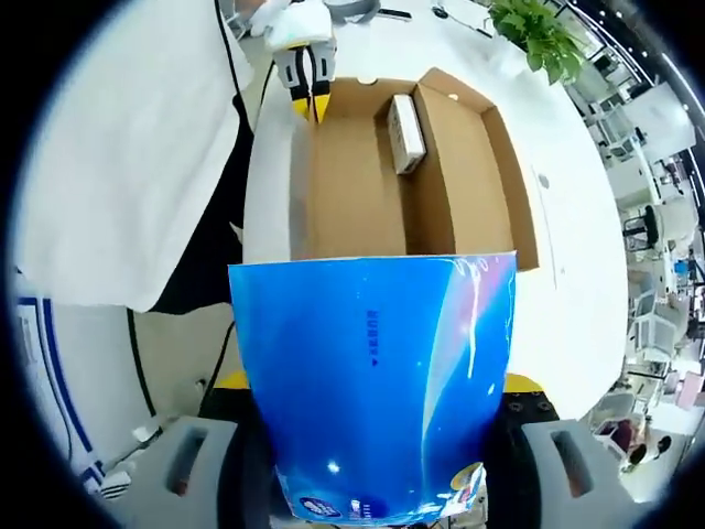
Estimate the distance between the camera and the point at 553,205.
The scene depth at the point at 553,205 is 39.6 cm.
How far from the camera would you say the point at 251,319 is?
The scene depth at the point at 251,319 is 6.4 cm.
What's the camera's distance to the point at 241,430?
The scene depth at the point at 241,430 is 5.3 cm.
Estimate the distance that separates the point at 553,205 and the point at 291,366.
The straight-line distance between the point at 553,205 and the point at 291,366 is 58.0 cm.
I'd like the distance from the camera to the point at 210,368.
The estimated depth of the point at 210,368 from the camera is 90.4 cm.
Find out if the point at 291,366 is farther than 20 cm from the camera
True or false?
False
